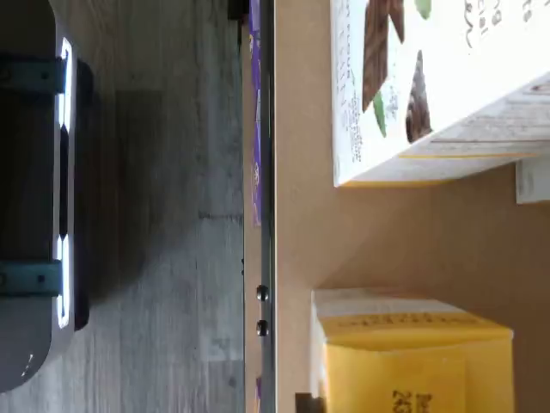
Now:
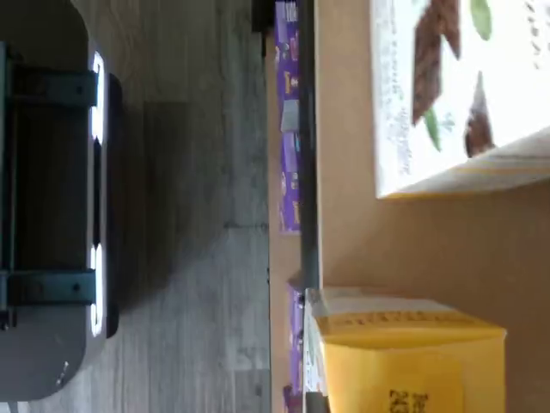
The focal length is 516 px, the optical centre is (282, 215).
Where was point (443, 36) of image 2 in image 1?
[389, 16]
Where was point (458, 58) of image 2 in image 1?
[402, 40]
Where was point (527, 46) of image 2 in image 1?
[461, 22]
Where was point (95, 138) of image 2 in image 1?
[62, 126]
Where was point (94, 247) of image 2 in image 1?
[61, 238]
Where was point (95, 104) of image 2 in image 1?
[62, 91]
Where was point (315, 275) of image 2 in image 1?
[273, 265]
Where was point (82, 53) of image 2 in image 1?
[50, 40]
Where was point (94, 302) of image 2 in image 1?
[60, 294]
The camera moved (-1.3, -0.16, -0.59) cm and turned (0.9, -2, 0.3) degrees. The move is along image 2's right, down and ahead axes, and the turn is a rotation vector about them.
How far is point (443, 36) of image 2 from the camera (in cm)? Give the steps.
In image 1: (389, 16)
Lens distortion: small
Corrected for the turn = (389, 16) rotated by (-0.9, 2, -0.3) degrees = (406, 23)
Shift in x = 406 - 443 = -37 px
Pixels from centre = 406 - 282 = 124 px
Depth = (focal length * move right - pixels from centre * move ahead) / shift = (516 * (-1.3) - 124 * (-0.59)) / (-37) = (-670.8 - (-73.16)) / (-37) = -597.64 / (-37) = 16.2 cm
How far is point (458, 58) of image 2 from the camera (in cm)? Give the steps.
In image 1: (402, 40)
Lens distortion: small
Corrected for the turn = (402, 40) rotated by (-0.9, 2, -0.3) degrees = (420, 47)
Shift in x = 420 - 458 = -38 px
Pixels from centre = 420 - 282 = 138 px
Depth = (focal length * move right - pixels from centre * move ahead) / shift = (516 * (-1.3) - 138 * (-0.59)) / (-38) = (-670.8 - (-81.42)) / (-38) = -589.38 / (-38) = 15.5 cm
